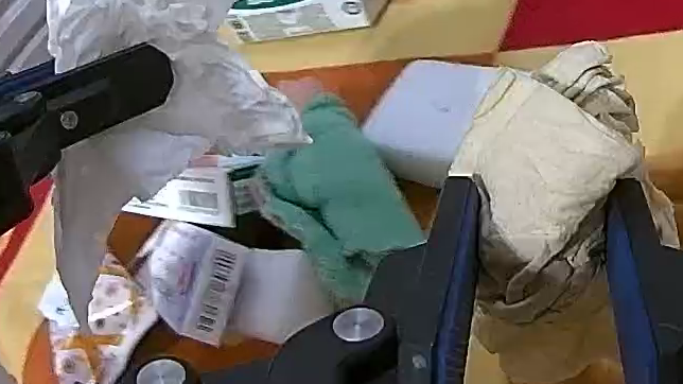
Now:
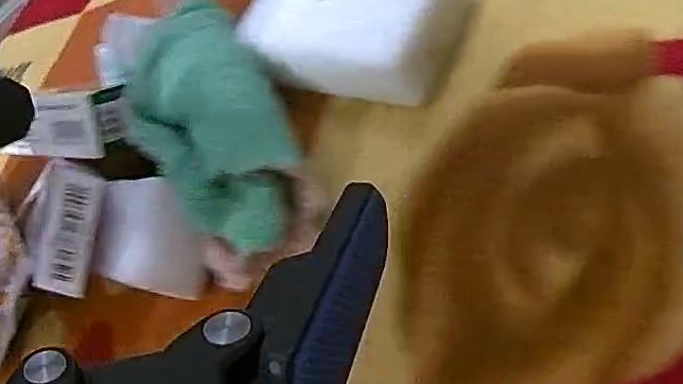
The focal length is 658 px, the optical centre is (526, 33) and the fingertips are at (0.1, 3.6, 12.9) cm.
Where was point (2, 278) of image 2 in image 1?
[121, 323]
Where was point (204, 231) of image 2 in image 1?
[341, 298]
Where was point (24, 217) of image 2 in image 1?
[136, 270]
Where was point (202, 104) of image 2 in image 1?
[337, 191]
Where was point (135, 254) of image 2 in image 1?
[275, 313]
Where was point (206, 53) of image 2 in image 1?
[339, 147]
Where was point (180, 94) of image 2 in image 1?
[317, 181]
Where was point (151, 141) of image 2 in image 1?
[288, 217]
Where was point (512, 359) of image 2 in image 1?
out of view
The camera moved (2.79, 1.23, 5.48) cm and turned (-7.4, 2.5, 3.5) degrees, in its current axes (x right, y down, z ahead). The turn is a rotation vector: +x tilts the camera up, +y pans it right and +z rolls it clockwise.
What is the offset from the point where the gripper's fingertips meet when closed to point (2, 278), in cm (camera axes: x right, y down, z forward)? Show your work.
Same point in image 1: (121, 323)
Lens distortion: too large to triangulate
Depth ≈ 19.6 cm
Right of the camera ≈ -22.0 cm
Down from the camera ≈ 10.3 cm
From the fingertips = (right, down, depth) − fingertips = (-22.0, 10.3, 19.6) − (0.1, 3.6, 12.9) = (-22.1, 6.7, 6.7) cm
If I closed now, would that point be between the fingertips? no
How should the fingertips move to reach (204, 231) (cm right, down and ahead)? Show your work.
Same point in image 1: (341, 298)
Lens distortion: too large to triangulate
Depth ≈ 19.2 cm
Right of the camera ≈ -10.7 cm
Down from the camera ≈ 6.6 cm
From the fingertips = (right, down, depth) − fingertips = (-10.7, 6.6, 19.2) − (0.1, 3.6, 12.9) = (-10.8, 3.0, 6.3) cm
If I closed now, would that point be between the fingertips? no
